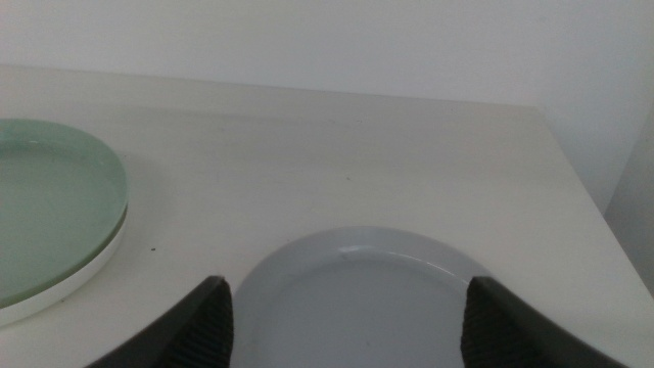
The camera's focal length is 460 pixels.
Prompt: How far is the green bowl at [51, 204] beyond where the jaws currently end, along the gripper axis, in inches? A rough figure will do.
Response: About 10 in along the axis.

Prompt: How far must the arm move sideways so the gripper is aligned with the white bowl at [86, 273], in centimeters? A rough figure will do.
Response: Something like 17 cm to the left.

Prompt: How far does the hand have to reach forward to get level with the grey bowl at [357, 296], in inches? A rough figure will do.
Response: 6 in forward.

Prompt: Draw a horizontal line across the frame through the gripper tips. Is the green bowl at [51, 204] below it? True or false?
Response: False.

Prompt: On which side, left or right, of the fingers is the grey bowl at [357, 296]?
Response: Right, judging by the image.

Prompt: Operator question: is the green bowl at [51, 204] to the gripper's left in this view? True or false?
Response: True

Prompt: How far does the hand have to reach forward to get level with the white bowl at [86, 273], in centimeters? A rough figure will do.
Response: 17 cm or so.

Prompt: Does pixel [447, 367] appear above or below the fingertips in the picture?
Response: In the picture, pixel [447, 367] is below the fingertips.

